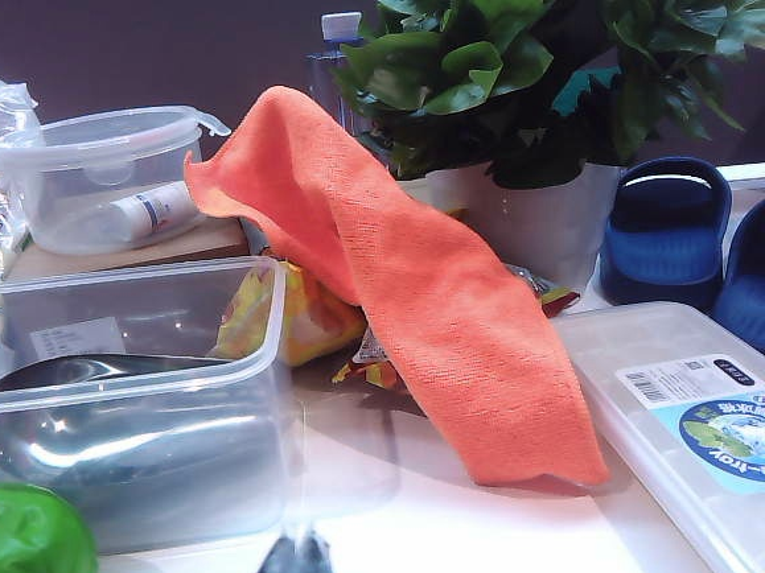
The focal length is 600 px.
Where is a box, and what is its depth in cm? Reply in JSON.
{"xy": [171, 458], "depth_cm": 28.4}
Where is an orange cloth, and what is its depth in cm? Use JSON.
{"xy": [476, 350], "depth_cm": 31.2}
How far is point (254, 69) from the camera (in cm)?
64.6
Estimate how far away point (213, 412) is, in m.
0.274
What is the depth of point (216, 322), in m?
0.411
